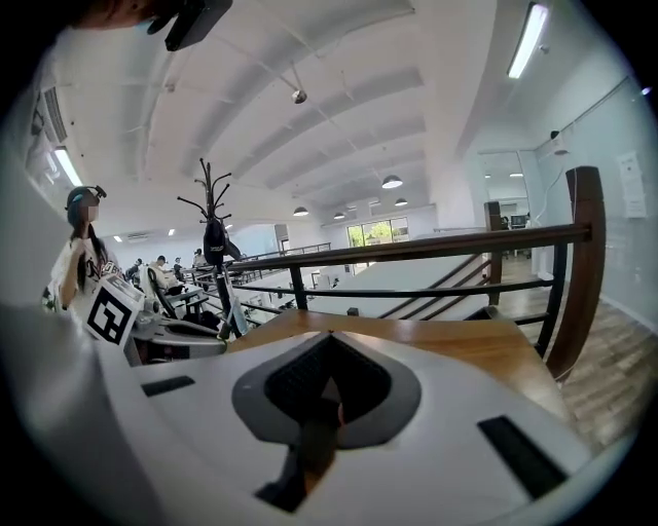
Compute the norm of the vector from the coat rack @ (210,198) to pixel (331,133). (in m) No need to be exact.
4.0
How far does pixel (472,292) sit from pixel (432,347) in m? No need to be exact.
0.4
Depth of the coat rack @ (210,198) from the viewer in m? No need to be exact.
0.9
camera to the dark wooden railing @ (431,247) distance pls
(in m) No need to be exact.
0.5
Verify: pixel (335,159) has smaller depth from the camera than pixel (402,307). Reply YES or NO.
NO
I need to know which of pixel (432,347) and pixel (472,292) is farther from the camera.
pixel (472,292)
camera distance: pixel (320,233) less than pixel (331,133)? Reply YES or NO.
NO
